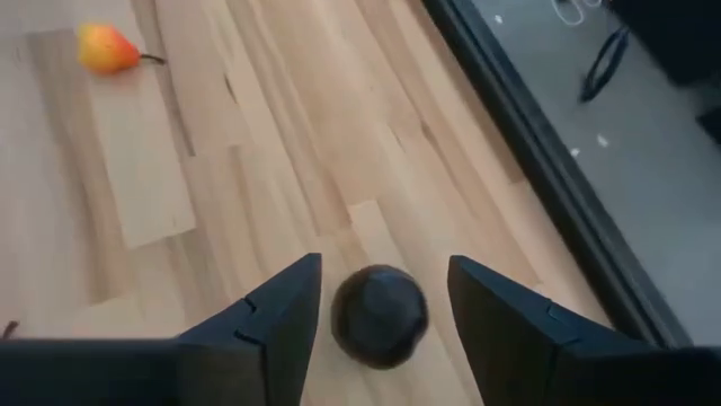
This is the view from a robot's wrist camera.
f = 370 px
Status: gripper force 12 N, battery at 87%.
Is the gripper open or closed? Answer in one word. Open
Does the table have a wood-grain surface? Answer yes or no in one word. Yes
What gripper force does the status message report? 12 N
From where this photo was taken, how far away is the black ball at [380, 316]? Tell me briefly. Estimated at 19.1 cm.
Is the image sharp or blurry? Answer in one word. Blurry
20 cm: is pixel [621, 327] farther than that from the camera? yes
